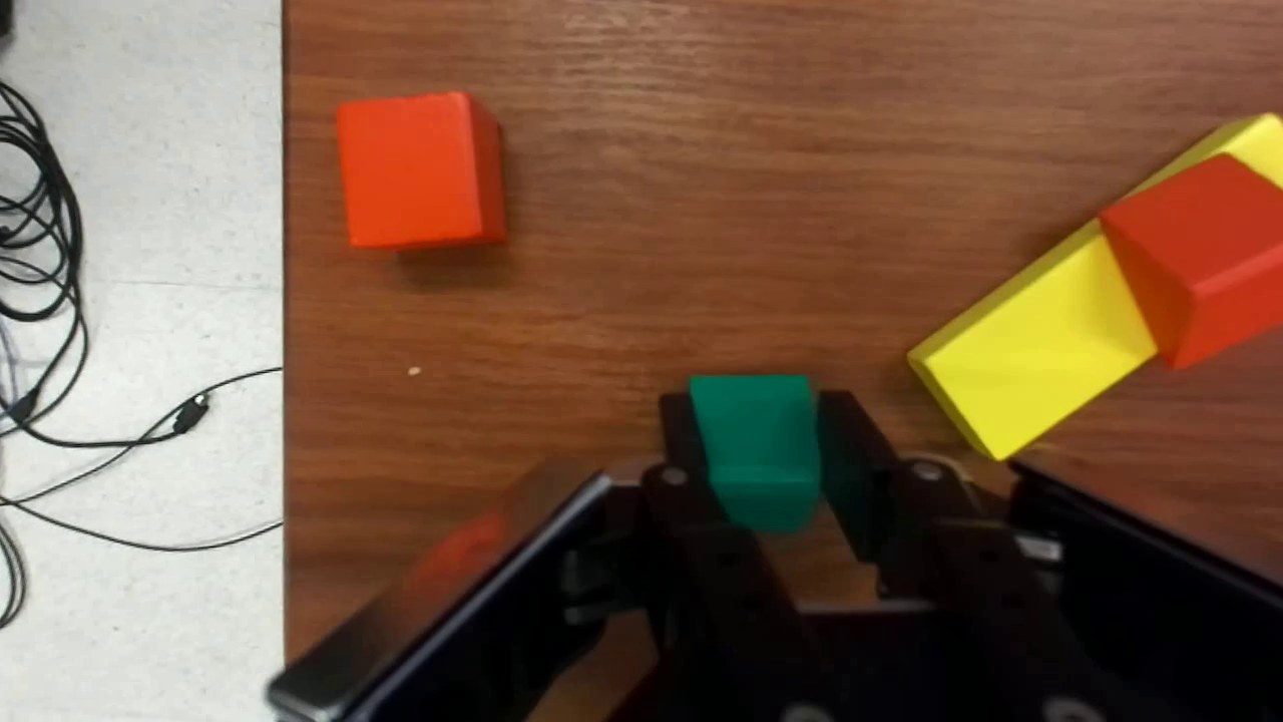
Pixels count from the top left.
<question>Using depth, how far is the orange block near [416, 141] from the green block near [755, 409]?
[A] 4.4 cm
[B] 9.6 cm
[C] 0.9 cm
[D] 2.0 cm</question>
<answer>B</answer>
<question>how wide would u say the orange block near [416, 141] is
[A] 6.6 cm
[B] 1.7 cm
[C] 0.9 cm
[D] 3.4 cm</question>
<answer>D</answer>
